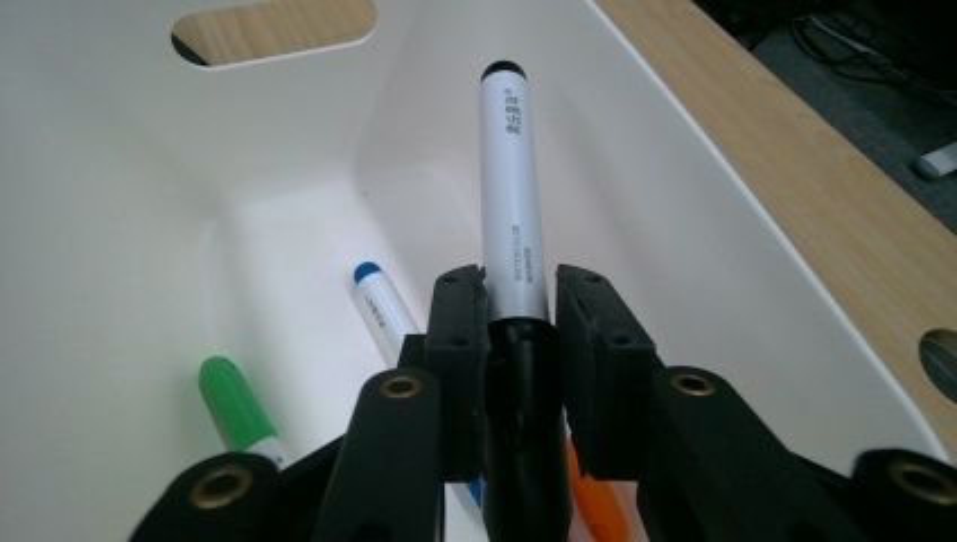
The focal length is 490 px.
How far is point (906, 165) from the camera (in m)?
1.32
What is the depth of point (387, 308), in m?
0.24
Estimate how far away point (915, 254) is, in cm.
31.6
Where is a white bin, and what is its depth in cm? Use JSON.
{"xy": [208, 186], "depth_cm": 24.7}
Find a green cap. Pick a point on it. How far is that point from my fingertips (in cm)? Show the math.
Where the fingertips would meet: pixel (516, 299), depth ≈ 11.2 cm
Green cap: pixel (244, 425), depth ≈ 20.5 cm
Forward = object depth − fingertip depth = 20.5 − 11.2 = 9.3 cm
Right of the fingertips ≈ -10.6 cm
Down from the fingertips ≈ 5.8 cm
Total distance = √(forward² + right² + down²) = √(9.3² + (-10.6)² + 5.8²) = 15.2 cm
